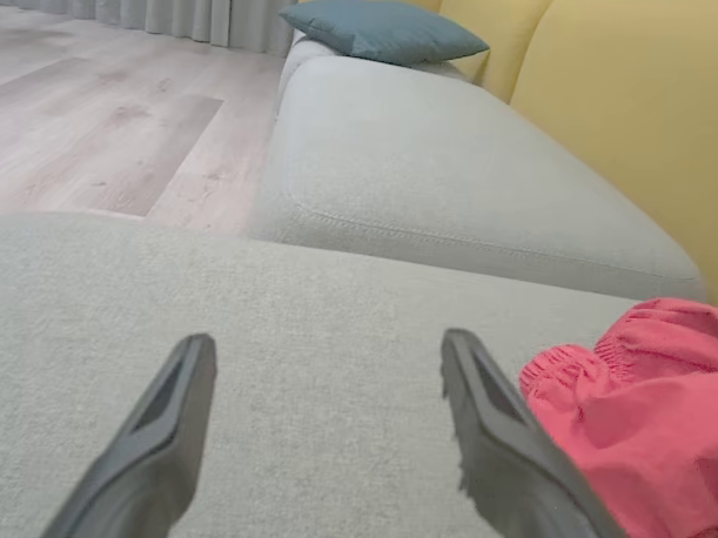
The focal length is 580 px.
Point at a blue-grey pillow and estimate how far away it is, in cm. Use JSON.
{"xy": [378, 29], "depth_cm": 160.2}
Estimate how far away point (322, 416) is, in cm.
28.3
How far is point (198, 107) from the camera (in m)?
2.180
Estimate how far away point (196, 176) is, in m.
1.558
